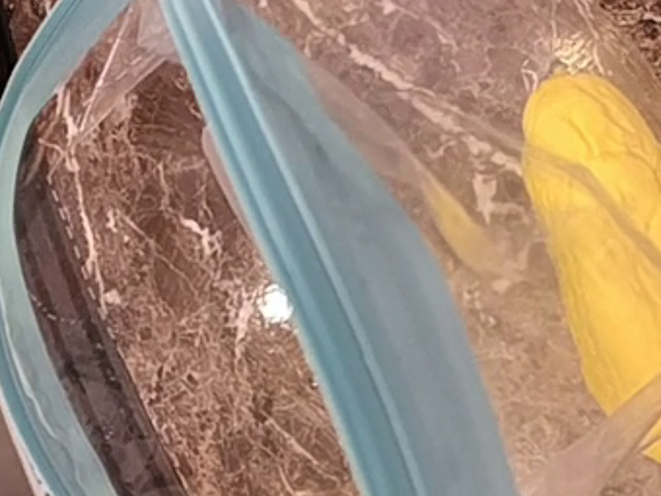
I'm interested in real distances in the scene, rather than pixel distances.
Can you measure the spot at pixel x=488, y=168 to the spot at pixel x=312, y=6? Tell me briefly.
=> Close to 3.7 inches.
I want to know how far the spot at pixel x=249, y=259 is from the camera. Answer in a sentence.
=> It's about 11.8 inches away.
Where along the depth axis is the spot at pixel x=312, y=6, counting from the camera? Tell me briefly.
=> 9.7 inches, roughly.
